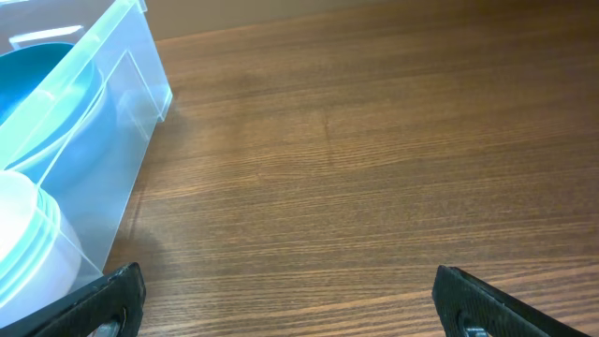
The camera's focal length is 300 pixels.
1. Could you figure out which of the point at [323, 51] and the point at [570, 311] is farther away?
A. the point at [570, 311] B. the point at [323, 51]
B.
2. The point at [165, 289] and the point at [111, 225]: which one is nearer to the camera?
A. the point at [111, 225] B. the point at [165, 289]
B.
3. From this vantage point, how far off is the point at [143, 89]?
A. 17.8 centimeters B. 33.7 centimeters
B.
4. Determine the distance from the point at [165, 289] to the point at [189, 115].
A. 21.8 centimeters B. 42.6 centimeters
A.
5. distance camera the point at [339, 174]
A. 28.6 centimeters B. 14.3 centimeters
A.
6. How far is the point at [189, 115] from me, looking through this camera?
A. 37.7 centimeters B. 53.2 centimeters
A.
